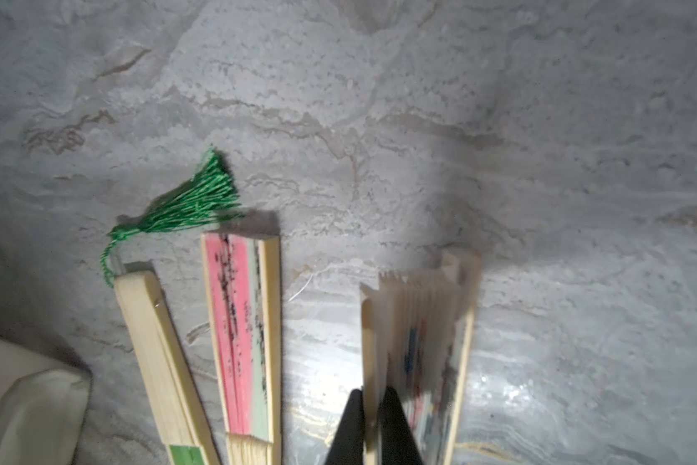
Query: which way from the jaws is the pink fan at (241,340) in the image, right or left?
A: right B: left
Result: B
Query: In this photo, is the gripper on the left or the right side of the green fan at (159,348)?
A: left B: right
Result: B
